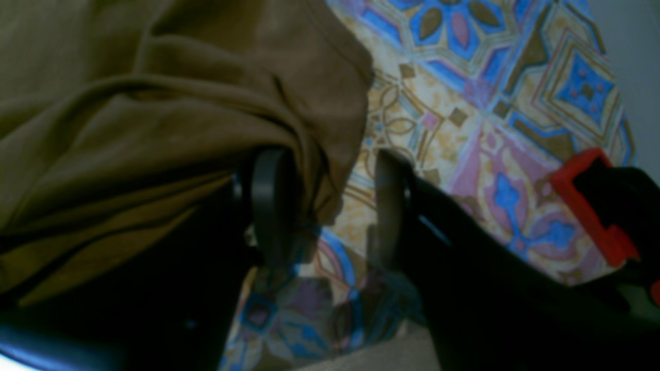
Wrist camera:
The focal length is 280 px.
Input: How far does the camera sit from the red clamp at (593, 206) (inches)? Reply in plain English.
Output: The estimated depth of the red clamp at (593, 206) from the camera is 5.0 inches.
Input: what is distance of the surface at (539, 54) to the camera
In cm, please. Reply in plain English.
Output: Relative to the camera, the surface at (539, 54) sits at a depth of 14.2 centimetres.
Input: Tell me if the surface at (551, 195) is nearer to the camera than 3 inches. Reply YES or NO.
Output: NO.
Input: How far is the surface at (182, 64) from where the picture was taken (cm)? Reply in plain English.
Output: The camera is separated from the surface at (182, 64) by 10.7 centimetres.
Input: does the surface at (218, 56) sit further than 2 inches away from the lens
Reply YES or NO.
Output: YES.
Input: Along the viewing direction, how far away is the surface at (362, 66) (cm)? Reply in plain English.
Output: Seen from the camera, the surface at (362, 66) lies at a depth of 12.2 centimetres.
